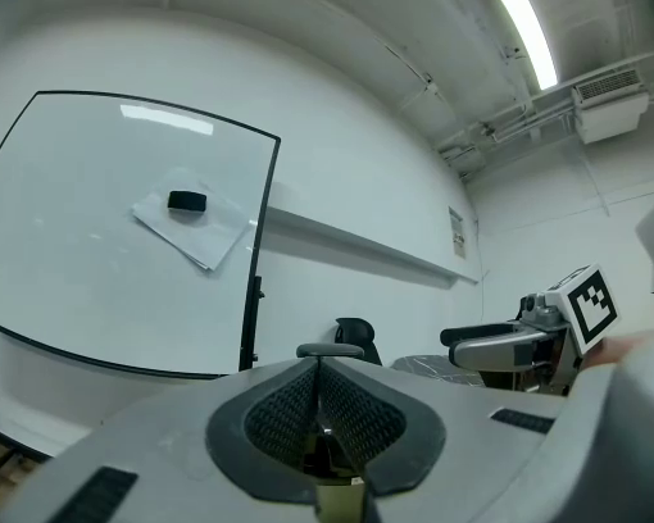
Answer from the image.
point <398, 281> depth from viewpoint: 1.41m
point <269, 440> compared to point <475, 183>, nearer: Point <269, 440>
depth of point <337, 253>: 1.13m
